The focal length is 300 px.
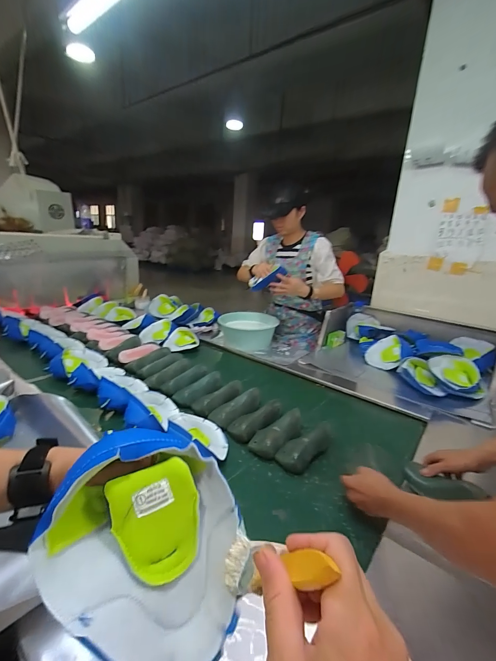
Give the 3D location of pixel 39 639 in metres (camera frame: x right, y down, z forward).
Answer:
(-0.271, 0.403, 0.390)

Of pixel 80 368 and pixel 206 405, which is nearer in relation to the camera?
pixel 206 405

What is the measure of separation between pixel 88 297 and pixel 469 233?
226.8 centimetres

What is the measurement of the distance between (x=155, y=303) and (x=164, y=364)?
79.4 centimetres

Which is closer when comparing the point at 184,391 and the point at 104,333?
the point at 184,391

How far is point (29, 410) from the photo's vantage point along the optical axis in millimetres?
876

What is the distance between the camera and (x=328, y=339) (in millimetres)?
1578

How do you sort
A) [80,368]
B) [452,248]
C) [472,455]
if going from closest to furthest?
[472,455] → [80,368] → [452,248]

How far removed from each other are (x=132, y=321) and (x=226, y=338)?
63.4 centimetres

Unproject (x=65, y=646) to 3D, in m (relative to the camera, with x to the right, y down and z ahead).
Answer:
(-0.235, 0.407, 0.386)

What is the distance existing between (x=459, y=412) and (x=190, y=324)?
1.346m

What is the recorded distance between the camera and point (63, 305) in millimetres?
2002

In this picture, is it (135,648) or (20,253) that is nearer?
(135,648)

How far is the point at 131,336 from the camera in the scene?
4.882ft

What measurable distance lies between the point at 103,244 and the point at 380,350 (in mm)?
1925

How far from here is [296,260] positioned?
1.596 m

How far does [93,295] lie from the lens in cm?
209.9

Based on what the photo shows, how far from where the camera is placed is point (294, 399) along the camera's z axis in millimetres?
1126

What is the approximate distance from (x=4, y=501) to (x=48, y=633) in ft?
0.807

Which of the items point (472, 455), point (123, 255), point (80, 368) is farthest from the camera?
point (123, 255)

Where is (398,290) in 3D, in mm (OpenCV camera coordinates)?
(845, -224, 1686)

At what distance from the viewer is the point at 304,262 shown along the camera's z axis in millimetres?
1577

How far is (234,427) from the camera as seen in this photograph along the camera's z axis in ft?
2.882
